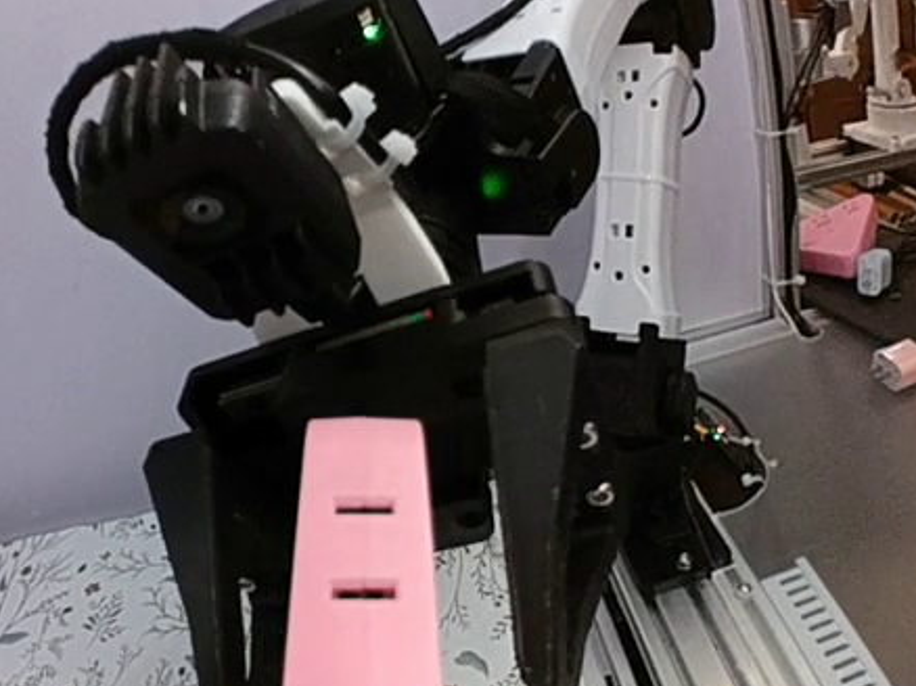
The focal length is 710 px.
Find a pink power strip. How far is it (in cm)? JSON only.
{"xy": [362, 684], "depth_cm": 6.7}
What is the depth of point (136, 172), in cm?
11.0
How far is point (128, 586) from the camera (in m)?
0.593
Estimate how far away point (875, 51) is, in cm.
92.3
